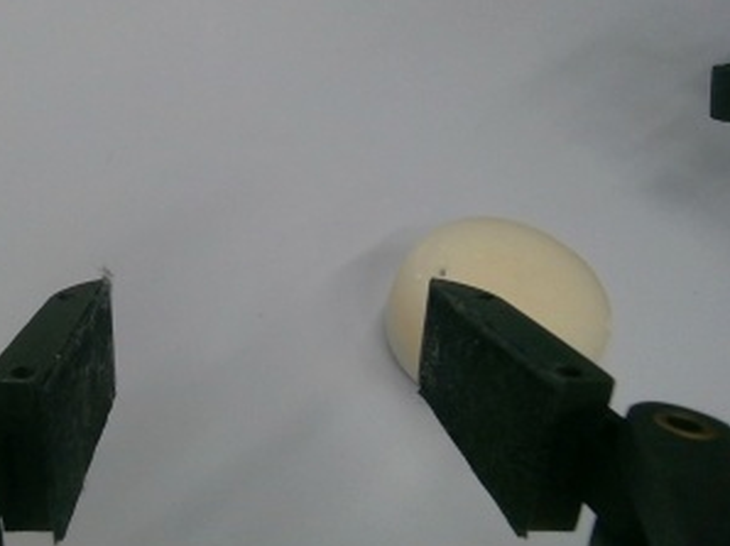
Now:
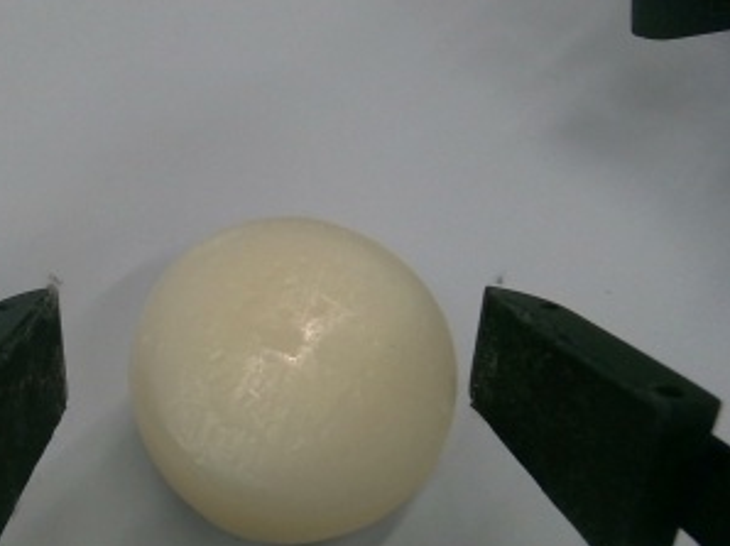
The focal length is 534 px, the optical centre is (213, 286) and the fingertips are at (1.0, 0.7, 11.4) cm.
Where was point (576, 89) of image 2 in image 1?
[665, 156]
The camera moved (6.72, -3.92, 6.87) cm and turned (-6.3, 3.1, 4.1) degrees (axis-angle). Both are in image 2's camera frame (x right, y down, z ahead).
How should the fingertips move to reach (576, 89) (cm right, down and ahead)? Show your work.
In image 1: (665, 156)
Lens distortion: small
Corrected for the turn = (665, 156) rotated by (6.3, -3.1, -4.1) degrees = (620, 68)
Parallax in x = 620 − 576 = 44 px
Pixels from centre = 620 − 213 = 407 px
Depth = (focal length × move right − pixels from centre × move ahead) / parallax = (534 × 6.72 − 407 × 6.87) / 44 = (3588.48 − 2796.09) / 44 = 792.39 / 44 = 18.0 cm
Right of the camera ≈ 12.4 cm
Down from the camera ≈ -6.8 cm
Offset = (right, down, depth) − fingertips = (12.4, -6.8, 18.0) − (1.0, 0.7, 11.4) = (11.4, -7.5, 6.6) cm
Between the fingers? no
